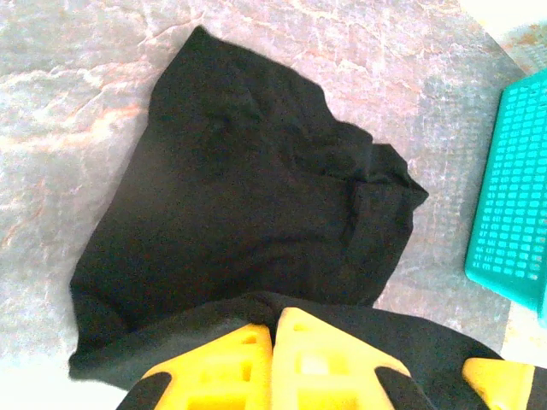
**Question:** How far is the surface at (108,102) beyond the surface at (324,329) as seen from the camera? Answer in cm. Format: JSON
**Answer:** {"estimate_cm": 13.0}

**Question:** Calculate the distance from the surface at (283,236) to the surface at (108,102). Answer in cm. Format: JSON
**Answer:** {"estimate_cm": 16.3}

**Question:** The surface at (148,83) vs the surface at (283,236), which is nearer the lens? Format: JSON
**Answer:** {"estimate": "surface at (148,83)"}

